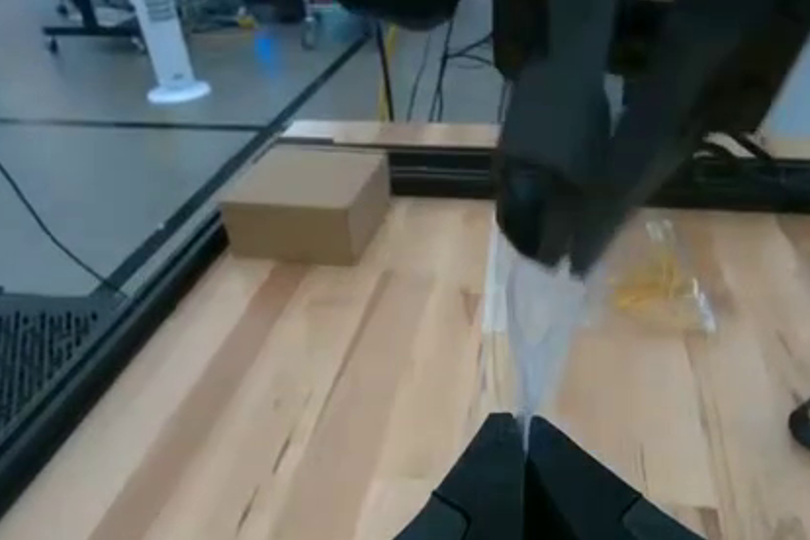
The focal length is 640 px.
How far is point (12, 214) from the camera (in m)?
2.258
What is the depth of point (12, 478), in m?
0.329
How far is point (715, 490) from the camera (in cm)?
32.5
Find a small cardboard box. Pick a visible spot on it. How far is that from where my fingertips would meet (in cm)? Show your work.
Where the fingertips would meet: at (521, 449), depth: about 11.0 cm
Small cardboard box: at (308, 198), depth: about 48.2 cm
Forward = object depth - fingertip depth = 48.2 - 11.0 = 37.2 cm
Right of the fingertips: about -12.8 cm
Down from the fingertips: about -12.6 cm
Distance = sqrt(forward^2 + right^2 + down^2) = sqrt(37.2^2 + (-12.8)^2 + (-12.6)^2) = 41.3 cm
